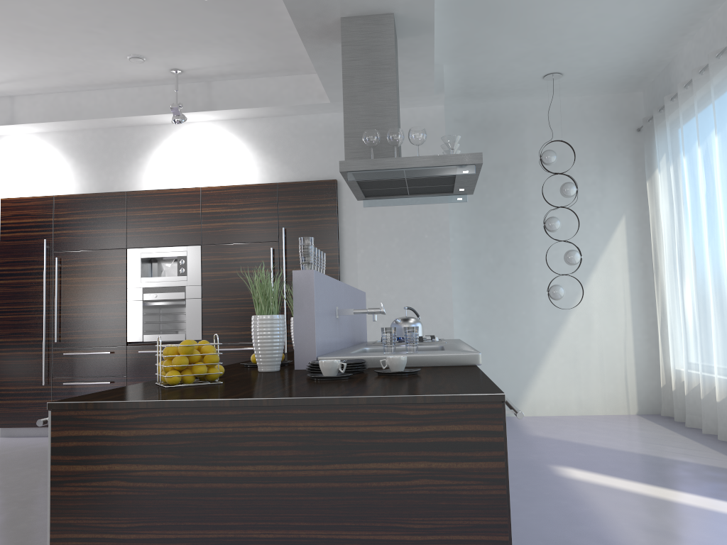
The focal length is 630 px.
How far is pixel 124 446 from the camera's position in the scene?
1.75 m

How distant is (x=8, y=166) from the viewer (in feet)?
22.2

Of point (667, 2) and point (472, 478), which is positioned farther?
point (667, 2)

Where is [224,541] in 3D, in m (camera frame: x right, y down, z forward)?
(-0.38, 0.73, 1.70)

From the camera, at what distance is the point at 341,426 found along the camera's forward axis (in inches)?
66.6

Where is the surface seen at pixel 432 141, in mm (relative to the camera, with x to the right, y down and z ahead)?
(683, -1305, 6274)

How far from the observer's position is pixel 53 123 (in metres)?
6.45

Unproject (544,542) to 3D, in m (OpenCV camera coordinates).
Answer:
(0.85, 1.27, 2.95)

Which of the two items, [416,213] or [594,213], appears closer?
[416,213]

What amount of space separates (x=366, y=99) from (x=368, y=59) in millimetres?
283

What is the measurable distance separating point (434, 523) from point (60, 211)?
611 centimetres

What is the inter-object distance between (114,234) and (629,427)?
214 inches

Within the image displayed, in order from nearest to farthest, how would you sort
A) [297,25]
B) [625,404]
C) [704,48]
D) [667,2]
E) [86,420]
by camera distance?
[86,420] → [297,25] → [667,2] → [704,48] → [625,404]

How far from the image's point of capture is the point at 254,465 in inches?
67.3

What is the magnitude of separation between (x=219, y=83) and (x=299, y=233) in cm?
169

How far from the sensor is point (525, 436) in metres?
5.66

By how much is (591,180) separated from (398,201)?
9.86 feet

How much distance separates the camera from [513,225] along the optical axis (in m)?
6.98

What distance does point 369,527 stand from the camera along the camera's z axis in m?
1.66

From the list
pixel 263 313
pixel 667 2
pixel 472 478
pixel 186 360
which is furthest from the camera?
pixel 667 2

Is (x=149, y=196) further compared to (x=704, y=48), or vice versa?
(x=149, y=196)

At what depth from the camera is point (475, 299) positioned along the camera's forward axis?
696 centimetres

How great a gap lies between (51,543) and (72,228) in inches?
213
